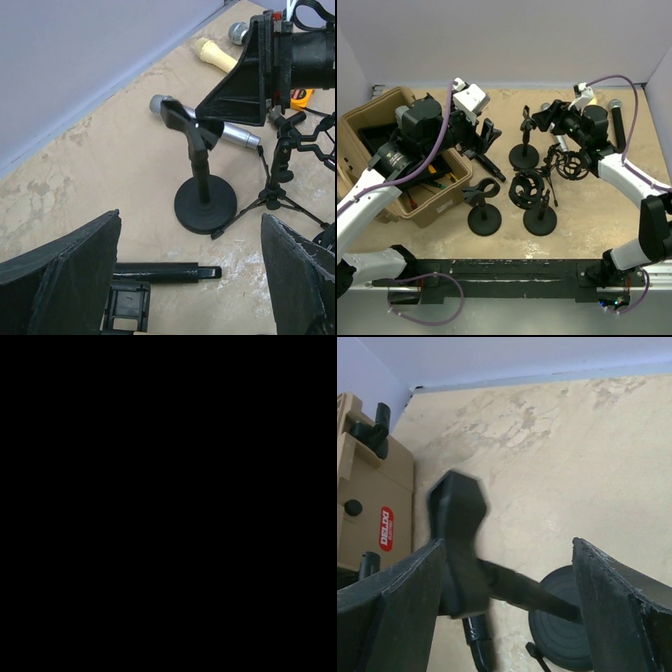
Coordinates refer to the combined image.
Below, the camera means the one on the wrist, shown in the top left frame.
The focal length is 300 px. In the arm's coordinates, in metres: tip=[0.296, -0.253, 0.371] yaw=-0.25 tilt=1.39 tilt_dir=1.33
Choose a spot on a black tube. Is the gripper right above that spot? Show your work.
Black tube: pixel (158, 272)
Going straight down, the gripper lands at: (220, 309)
Gap right in the image ≈ -0.091 m
Gap up in the image ≈ 0.049 m
Image right, in the arm's axes = (cos(yaw), sin(yaw)) = (cos(-0.25), sin(-0.25)) = (0.969, -0.247)
Image up, in the arm's axes = (-sin(yaw), cos(yaw)) = (0.247, 0.969)
Move = gap right × image right + gap up × image up = -0.091 × (0.969, -0.247) + 0.049 × (0.247, 0.969) = (-0.076, 0.070) m
Goal = tip + move = (0.296, -0.253) + (-0.076, 0.070) = (0.220, -0.183) m
Length of the move = √((-0.076)² + 0.070²) = 0.103 m
Lined up (within 0.02 m)? 0.103 ≥ 0.02, so no
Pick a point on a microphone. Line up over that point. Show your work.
Microphone: pixel (235, 132)
Going straight down, the gripper lands at: (220, 309)
Gap right in the image ≈ 0.040 m
Gap up in the image ≈ 0.301 m
Image right, in the arm's axes = (cos(yaw), sin(yaw)) = (cos(-0.25), sin(-0.25)) = (0.969, -0.247)
Image up, in the arm's axes = (-sin(yaw), cos(yaw)) = (0.247, 0.969)
Move = gap right × image right + gap up × image up = 0.040 × (0.969, -0.247) + 0.301 × (0.247, 0.969) = (0.113, 0.282) m
Goal = tip + move = (0.296, -0.253) + (0.113, 0.282) = (0.409, 0.029) m
Length of the move = √(0.113² + 0.282²) = 0.304 m
Lined up to begin with (within 0.02 m)? 0.304 ≥ 0.02, so no
